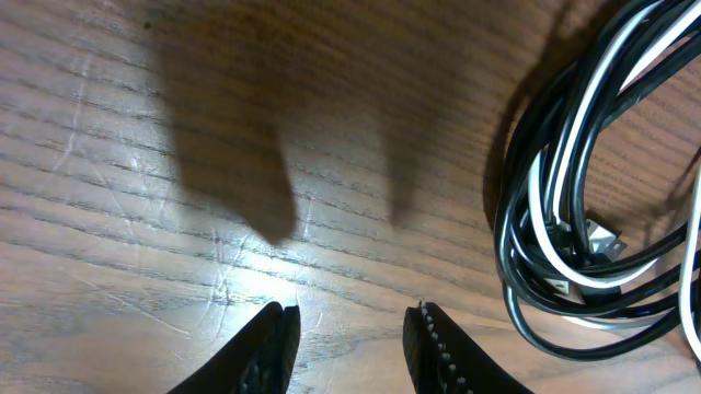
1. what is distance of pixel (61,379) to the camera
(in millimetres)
It's roughly 114mm from the lens.
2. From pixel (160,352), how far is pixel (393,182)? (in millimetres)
roughly 96mm
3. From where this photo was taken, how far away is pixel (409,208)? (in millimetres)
The depth is 114mm.
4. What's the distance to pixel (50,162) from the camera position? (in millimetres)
86mm.
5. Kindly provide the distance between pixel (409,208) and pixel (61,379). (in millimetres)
Somewhere around 125mm.
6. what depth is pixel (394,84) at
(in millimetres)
Pixel (394,84) sits about 96mm away.
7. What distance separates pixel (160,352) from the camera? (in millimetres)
118mm.
